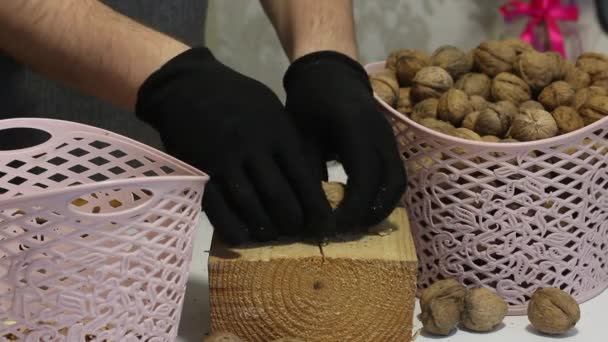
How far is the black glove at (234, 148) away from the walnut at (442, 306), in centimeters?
20.9 cm
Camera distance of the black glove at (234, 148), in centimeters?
91.2 cm
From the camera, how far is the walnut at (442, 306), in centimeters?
97.3 cm
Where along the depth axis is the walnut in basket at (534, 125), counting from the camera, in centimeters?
100.3 cm
